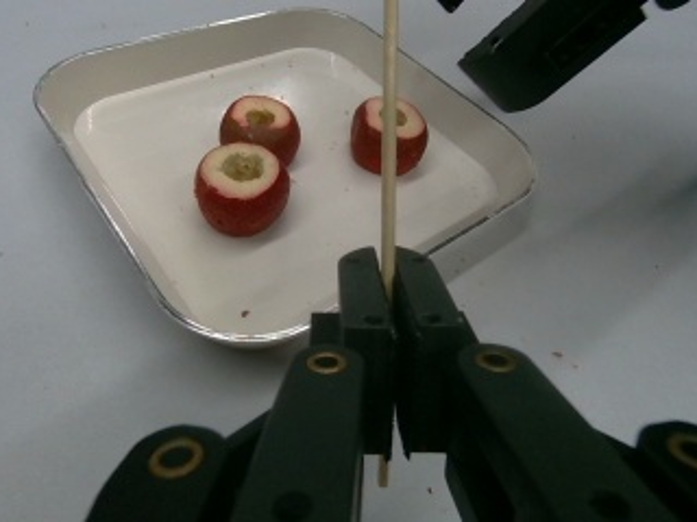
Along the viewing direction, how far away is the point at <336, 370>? Estimated at 6.7 centimetres.
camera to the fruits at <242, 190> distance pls 14.6 centimetres or so.
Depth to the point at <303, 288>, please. I'd estimate 15.1 centimetres.
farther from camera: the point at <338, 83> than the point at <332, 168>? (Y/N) Y.
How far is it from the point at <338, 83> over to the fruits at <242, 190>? ~10.5 centimetres
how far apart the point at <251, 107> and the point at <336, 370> Straight line: 13.5 centimetres.
